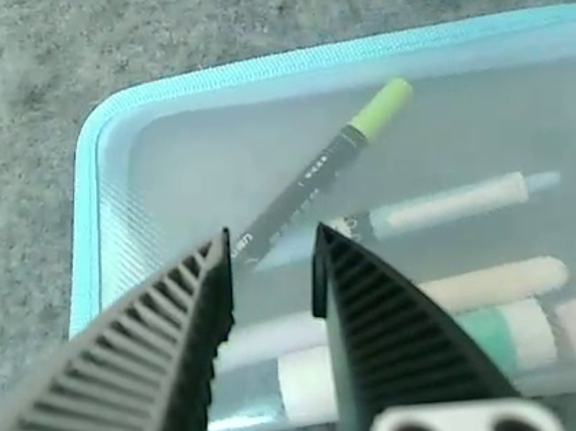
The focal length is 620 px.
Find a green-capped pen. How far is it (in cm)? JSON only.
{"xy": [329, 164], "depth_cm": 17.5}
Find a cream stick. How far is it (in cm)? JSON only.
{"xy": [492, 280], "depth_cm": 15.9}
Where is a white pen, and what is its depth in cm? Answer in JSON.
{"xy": [452, 205], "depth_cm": 16.7}
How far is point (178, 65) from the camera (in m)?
0.227
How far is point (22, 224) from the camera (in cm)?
21.9
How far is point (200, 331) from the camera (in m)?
0.088
